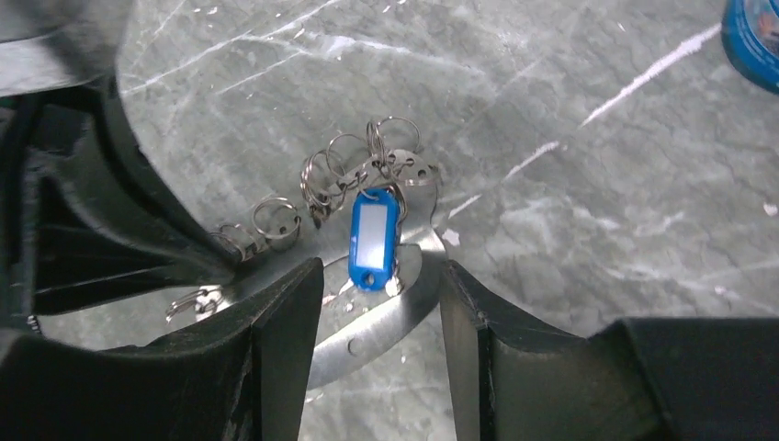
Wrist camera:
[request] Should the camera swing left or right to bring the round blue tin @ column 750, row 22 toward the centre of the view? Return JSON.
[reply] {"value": "right"}
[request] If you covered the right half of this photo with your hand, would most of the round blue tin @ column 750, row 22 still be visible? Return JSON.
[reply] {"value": "no"}
